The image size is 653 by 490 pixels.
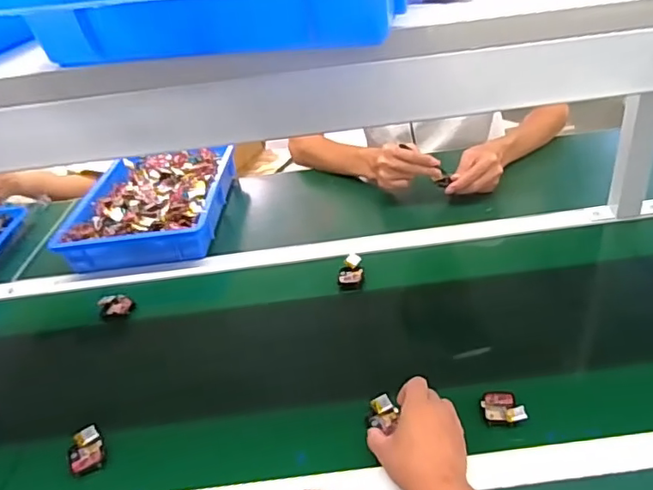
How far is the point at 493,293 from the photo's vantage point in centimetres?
119.9

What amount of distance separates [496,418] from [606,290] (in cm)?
44.7

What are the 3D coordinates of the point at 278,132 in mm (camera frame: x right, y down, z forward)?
(-27, -67, 356)

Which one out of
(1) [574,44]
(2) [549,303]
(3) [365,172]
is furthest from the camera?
(2) [549,303]

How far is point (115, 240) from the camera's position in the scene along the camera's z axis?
900 millimetres

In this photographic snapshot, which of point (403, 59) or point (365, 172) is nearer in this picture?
point (403, 59)

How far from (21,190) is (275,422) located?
758 millimetres

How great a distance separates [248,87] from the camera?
0.34 m

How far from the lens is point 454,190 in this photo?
0.92 meters

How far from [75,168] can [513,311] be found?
0.99 meters

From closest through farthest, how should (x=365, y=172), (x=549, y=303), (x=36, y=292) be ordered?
(x=36, y=292), (x=365, y=172), (x=549, y=303)

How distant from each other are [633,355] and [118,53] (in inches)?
34.95

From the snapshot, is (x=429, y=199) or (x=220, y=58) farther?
(x=429, y=199)

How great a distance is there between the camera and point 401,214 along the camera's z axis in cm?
101.4

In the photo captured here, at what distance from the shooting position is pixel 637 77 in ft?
1.12

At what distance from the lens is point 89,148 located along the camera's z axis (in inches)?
15.12

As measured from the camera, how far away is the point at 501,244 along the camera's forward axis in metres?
1.19

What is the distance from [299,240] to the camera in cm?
103.8

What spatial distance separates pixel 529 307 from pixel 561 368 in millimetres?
151

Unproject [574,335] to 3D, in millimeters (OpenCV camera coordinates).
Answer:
(530, 195, 1112)

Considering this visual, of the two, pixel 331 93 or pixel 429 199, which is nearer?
pixel 331 93

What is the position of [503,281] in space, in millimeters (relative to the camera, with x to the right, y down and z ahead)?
(395, 85, 1186)

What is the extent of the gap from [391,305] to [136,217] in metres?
0.60
